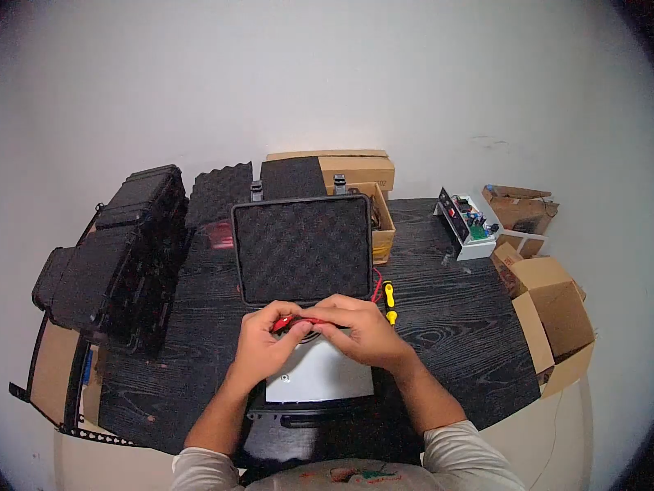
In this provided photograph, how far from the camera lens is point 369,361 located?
31.3 centimetres

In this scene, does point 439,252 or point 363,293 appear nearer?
point 363,293

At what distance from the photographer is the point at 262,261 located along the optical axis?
491mm

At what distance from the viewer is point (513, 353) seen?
0.495 m

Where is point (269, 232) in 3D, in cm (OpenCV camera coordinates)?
(-11.4, -2.6, 48.7)

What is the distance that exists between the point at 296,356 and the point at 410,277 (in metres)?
0.376

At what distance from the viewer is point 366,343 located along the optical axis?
0.303 m

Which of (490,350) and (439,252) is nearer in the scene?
(490,350)

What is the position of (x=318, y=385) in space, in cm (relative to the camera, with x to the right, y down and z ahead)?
(-1.3, 26.1, 41.6)

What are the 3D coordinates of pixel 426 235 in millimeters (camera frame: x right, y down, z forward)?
(326, -33, 775)

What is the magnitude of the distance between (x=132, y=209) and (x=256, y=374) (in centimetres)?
51.2

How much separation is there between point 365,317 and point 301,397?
0.237 m

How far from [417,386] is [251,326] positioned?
26.3 centimetres

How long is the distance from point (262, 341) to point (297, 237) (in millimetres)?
234

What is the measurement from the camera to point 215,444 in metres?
0.279

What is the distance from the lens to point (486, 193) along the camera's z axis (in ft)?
4.329

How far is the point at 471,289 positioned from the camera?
2.045 ft

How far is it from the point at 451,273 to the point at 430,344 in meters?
0.232

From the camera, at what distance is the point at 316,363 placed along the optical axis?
437 millimetres

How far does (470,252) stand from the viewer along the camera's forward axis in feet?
2.209
